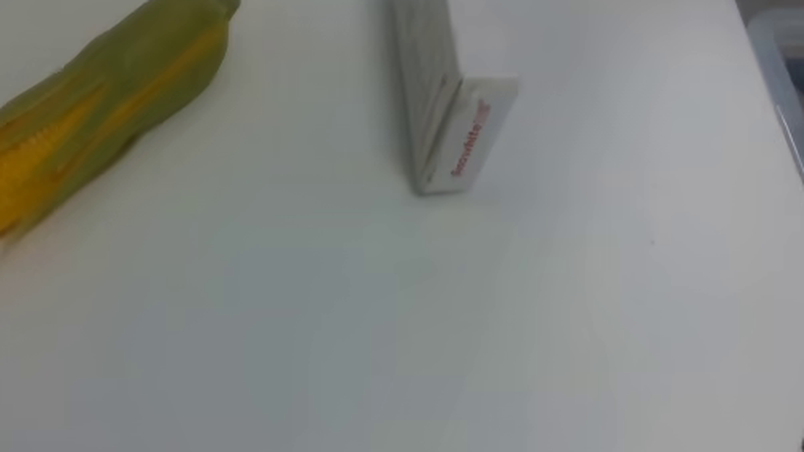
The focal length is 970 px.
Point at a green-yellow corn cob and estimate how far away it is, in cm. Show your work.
Location: (75, 106)
Edges: (48, 78), (109, 164)
Size in the image = √((109 − 48)² + (164 − 78)²) = 105 px
True size ≈ 4.7 cm
Distance = focal length × true size / size in the image = 970 × 4.7 / 105 = 43.4 cm
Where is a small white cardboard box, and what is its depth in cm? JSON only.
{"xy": [448, 74], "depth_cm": 43.8}
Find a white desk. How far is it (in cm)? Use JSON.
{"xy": [338, 395], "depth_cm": 41.5}
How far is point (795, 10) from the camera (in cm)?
57.2
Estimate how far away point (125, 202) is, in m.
0.468
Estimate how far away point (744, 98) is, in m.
0.536
